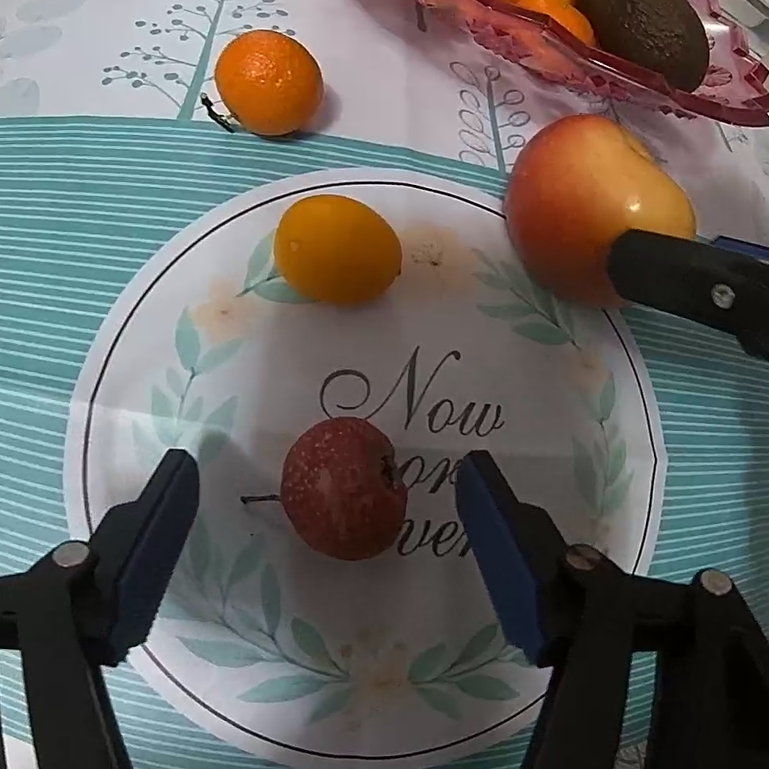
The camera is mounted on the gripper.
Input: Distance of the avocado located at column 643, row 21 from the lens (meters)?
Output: 0.146 meters
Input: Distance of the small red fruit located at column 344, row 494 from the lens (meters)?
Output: 0.104 meters
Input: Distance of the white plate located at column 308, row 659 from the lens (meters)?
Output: 0.117 meters
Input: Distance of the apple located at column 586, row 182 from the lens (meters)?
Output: 0.120 meters
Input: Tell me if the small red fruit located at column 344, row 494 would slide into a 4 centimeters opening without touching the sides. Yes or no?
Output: Yes
